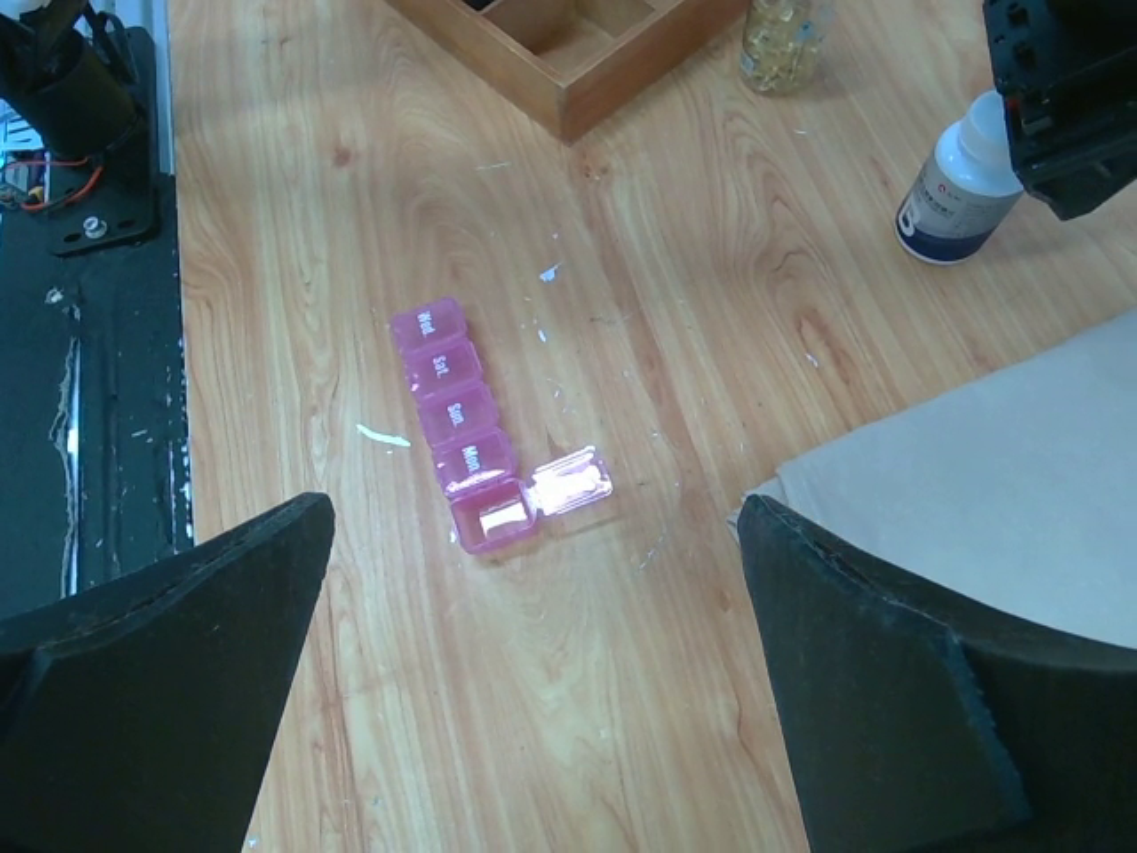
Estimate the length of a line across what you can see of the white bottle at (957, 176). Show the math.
Real size: about 4.9 cm
Endpoints: (932, 156), (1004, 213)
Apparent size = sqrt((1004 - 932)^2 + (213 - 156)^2) = 92 px
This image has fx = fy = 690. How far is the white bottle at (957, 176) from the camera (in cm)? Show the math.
Depth = focal length * real size / apparent size = 690 * 4.9 / 92 = 36.8 cm
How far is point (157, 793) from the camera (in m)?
0.088
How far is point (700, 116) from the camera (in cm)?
45.5
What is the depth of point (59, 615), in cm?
8.3
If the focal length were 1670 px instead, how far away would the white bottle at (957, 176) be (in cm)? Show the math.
Depth = focal length * real size / apparent size = 1670 * 4.9 / 92 = 88.9 cm
